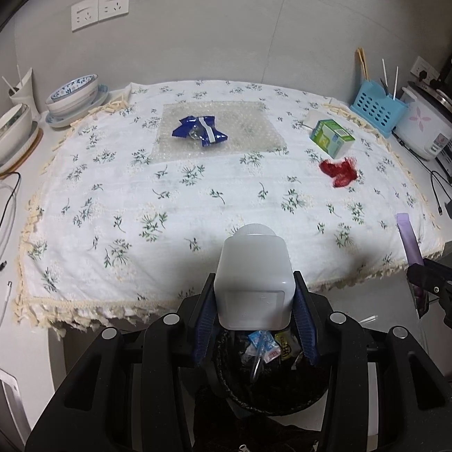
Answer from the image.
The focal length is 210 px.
Prompt: Which side edge, left or right, could the blue basket at (381, 110) reach with the shorter sideways trip? Format: JSON
Response: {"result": "right"}

Prompt: If this photo were flipped vertically, which side of the blue wrapper at (198, 127) would the white rice cooker at (420, 124) appear on, left or right? Format: JSON
Response: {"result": "right"}

Prompt: Suppose a depth-based mist overlay is applied to the picture. Which of the white bottle at (254, 284) or the blue wrapper at (198, 127) would be hidden less by the mist? Format: JSON
Response: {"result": "the white bottle"}

Prompt: If the white rice cooker at (420, 124) were in the middle of the frame, which direction, right or left, would the camera turn to put the blue wrapper at (198, 127) there instead? Format: JSON
Response: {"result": "left"}

Prompt: A robot ignoring depth compares the image sizes of the white bottle at (254, 284) and the blue wrapper at (198, 127). Would it overestimate or underestimate the true size of the white bottle at (254, 284) relative to the blue wrapper at (198, 127)? Format: JSON
Response: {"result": "overestimate"}

